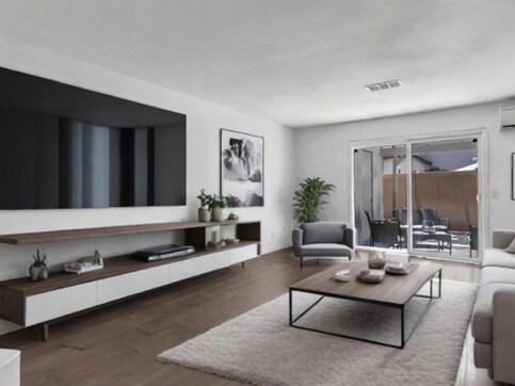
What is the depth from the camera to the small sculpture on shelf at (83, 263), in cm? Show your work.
Edge pixels: (63, 270), (101, 254)
Actual span parallel to the image plane ≈ 38.7 cm
Span in the image = √((101 − 63)² + (270 − 254)²) = 41 px
Focal length ≈ 340 px
Distance from the camera = focal length × actual span / span in the image = 340 × 38.7 / 41 = 320.9 cm
